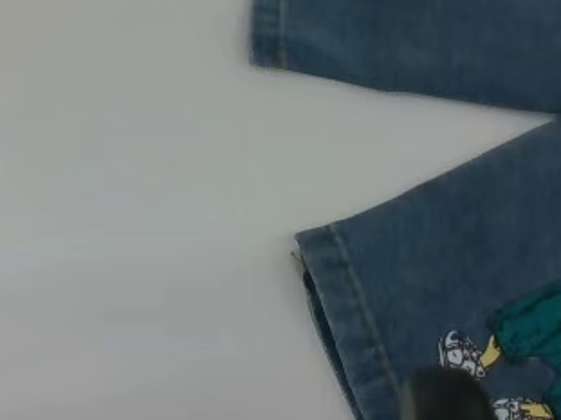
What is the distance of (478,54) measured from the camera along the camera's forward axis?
1.863 feet

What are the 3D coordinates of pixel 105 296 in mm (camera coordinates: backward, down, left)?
(-494, 39, 79)

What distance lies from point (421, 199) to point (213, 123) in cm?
11.2

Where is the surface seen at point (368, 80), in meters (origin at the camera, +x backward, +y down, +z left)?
(-0.566, -0.066, -0.045)

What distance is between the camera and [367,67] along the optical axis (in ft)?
1.868

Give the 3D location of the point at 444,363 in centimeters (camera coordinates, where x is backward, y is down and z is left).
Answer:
(-46.8, 6.4, -6.9)

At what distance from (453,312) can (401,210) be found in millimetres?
58

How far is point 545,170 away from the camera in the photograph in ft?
1.716

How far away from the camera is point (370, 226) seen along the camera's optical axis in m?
0.509

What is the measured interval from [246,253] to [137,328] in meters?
0.061

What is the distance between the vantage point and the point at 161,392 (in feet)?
1.532

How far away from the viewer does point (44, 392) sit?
0.467 meters

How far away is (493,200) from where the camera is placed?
1.687 feet

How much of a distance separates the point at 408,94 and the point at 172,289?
162 mm

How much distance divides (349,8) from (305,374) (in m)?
0.218

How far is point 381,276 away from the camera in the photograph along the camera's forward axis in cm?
49.3

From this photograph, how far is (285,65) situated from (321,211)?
0.313ft

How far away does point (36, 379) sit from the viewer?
1.542 ft
